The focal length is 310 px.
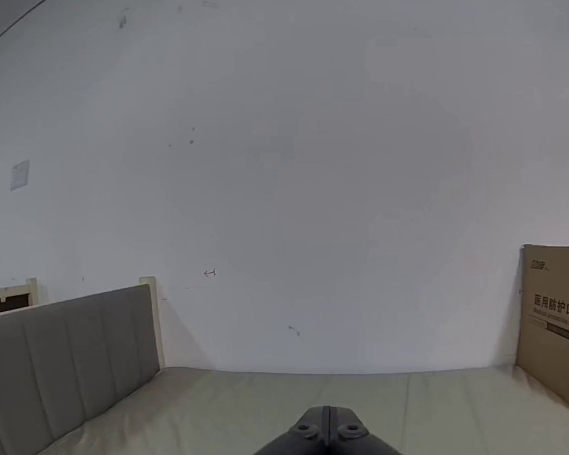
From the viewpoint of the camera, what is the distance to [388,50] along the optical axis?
3.685 ft

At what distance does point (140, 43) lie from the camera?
1.360 m

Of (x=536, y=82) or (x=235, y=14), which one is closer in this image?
(x=536, y=82)

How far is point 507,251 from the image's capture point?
3.217ft

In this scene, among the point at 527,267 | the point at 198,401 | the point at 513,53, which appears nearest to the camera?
the point at 198,401

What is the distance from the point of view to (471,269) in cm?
100.6

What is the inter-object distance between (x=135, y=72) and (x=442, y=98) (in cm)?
141.9

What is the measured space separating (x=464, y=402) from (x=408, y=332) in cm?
36.5

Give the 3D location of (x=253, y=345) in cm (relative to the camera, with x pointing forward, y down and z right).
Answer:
(114.0, 45.5, -13.0)

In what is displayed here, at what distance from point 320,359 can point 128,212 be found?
1029mm

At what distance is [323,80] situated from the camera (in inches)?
45.80

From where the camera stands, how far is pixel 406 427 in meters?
0.627

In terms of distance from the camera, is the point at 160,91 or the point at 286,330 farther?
the point at 160,91

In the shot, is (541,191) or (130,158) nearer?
(541,191)

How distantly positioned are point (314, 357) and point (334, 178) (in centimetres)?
68.5

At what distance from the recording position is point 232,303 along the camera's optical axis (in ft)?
3.828

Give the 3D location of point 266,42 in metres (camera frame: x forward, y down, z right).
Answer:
(1.224, -0.824, -0.103)

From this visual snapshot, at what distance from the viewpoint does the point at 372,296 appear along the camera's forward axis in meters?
1.070

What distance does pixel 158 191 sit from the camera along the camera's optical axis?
1.260 m

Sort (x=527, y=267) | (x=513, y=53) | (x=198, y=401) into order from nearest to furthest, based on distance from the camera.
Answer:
(x=198, y=401)
(x=527, y=267)
(x=513, y=53)

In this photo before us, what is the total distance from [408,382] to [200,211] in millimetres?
1019

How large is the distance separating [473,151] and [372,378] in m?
0.960

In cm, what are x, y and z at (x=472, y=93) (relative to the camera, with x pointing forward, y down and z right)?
(104.5, -59.0, 74.1)
